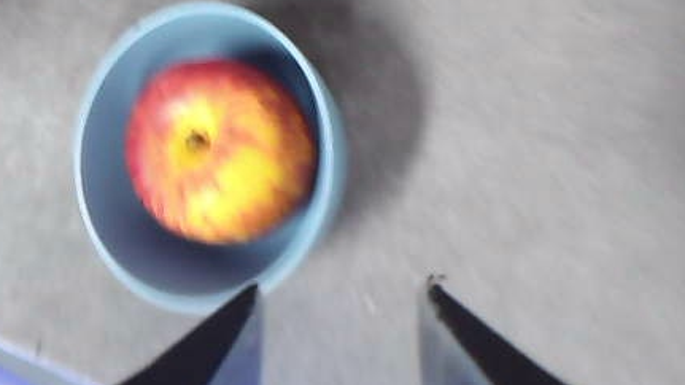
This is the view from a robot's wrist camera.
Prompt: Could you work out how far sideways the hand has to go to line up with the apple?
Response: Left by 0.049 m.

Prompt: What's the lateral misalignment of the blue bowl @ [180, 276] relative to the jaws?
Response: Left by 0.070 m.

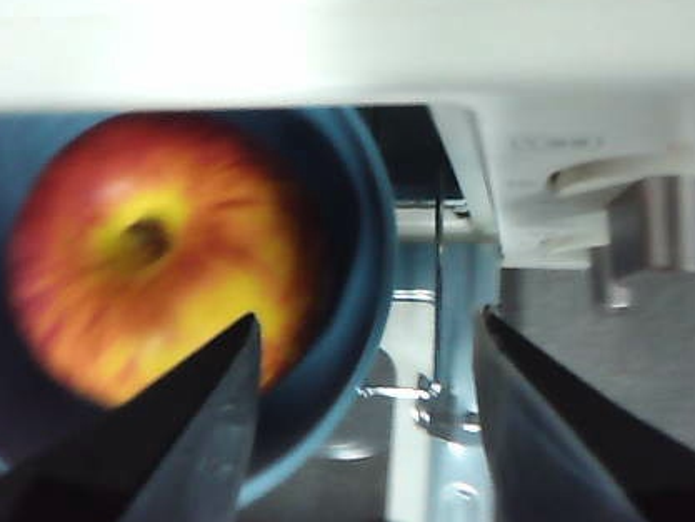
Prompt: Could you work out how far sideways the hand has to go to line up with the apple?
Response: Left by 0.043 m.

Prompt: What's the lateral misalignment of the blue bowl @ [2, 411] relative to the jaws?
Response: Left by 0.086 m.

